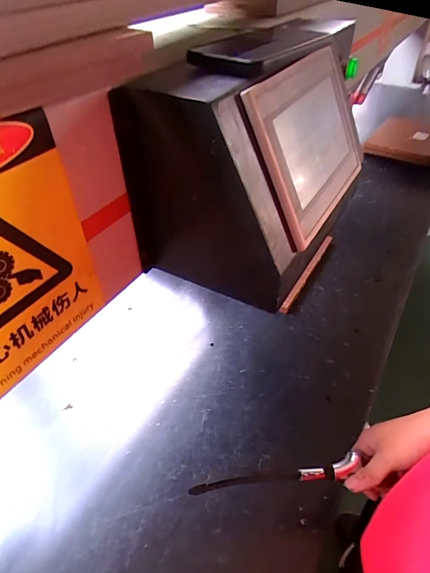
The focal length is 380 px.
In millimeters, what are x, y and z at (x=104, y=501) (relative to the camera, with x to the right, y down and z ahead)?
(-156, 304, 538)

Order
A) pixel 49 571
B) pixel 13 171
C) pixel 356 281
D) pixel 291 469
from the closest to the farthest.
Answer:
pixel 13 171
pixel 49 571
pixel 291 469
pixel 356 281

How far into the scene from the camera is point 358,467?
454 mm

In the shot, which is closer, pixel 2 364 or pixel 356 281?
pixel 2 364

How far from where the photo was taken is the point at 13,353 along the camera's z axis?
1.005 feet

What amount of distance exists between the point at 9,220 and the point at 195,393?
0.482m

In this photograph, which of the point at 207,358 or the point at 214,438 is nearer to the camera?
the point at 214,438

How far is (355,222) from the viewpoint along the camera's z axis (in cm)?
119.2

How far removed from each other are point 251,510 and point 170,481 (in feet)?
0.397

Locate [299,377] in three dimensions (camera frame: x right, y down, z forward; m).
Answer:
(0.156, 0.167, 0.698)

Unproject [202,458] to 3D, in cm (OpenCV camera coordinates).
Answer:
(-1.9, 26.4, 58.2)

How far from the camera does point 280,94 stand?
35.3 centimetres

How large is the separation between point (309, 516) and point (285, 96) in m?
0.529

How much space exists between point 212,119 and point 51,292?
19.1 cm

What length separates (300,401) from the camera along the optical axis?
2.163 ft

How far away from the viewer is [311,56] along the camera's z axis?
0.399m

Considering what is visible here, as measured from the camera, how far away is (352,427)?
0.623 metres

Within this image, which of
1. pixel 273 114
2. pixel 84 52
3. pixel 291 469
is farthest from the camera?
pixel 291 469

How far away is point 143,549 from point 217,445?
0.168 metres

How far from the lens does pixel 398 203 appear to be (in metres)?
1.271

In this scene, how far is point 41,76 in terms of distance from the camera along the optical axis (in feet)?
0.714

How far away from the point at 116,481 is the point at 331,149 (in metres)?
0.541

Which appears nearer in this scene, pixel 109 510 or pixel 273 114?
pixel 273 114
